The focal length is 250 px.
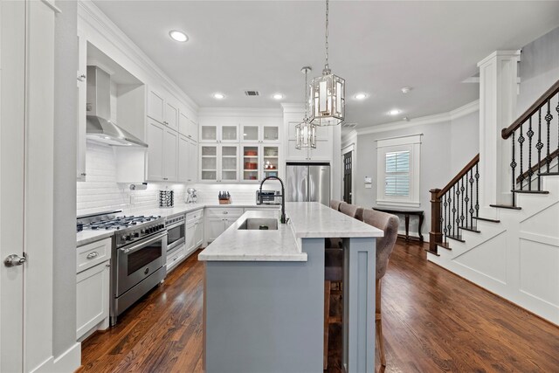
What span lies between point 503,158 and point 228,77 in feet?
12.2

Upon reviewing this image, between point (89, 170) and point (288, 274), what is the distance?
252 cm

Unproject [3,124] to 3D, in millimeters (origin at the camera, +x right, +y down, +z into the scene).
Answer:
(-1219, -273, 1111)

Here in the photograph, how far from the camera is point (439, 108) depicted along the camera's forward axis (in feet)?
16.8

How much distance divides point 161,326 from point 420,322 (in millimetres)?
2292

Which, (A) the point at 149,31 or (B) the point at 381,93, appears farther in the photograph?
(B) the point at 381,93

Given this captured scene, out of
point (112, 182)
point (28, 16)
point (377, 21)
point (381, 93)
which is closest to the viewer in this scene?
point (28, 16)

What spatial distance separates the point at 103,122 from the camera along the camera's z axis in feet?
8.19

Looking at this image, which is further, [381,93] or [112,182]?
[381,93]

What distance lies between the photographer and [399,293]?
2.92 m

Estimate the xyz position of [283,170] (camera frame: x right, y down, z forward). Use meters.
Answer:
(0.08, -0.31, 4.96)

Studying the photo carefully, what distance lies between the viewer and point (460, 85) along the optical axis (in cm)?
392

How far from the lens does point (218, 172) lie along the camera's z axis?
16.8 feet

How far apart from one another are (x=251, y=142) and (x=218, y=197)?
1317 mm

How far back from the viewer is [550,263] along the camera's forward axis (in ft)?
7.66

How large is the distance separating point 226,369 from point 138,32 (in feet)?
10.3

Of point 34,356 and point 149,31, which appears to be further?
point 149,31

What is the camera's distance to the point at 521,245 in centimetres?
264

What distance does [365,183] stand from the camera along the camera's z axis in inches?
266

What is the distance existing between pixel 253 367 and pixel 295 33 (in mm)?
2885

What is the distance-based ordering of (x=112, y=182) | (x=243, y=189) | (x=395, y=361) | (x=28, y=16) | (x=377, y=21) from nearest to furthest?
(x=28, y=16), (x=395, y=361), (x=377, y=21), (x=112, y=182), (x=243, y=189)

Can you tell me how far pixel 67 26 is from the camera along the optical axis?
1492 mm

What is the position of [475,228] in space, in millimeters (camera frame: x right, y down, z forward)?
(2690, 575, 3459)
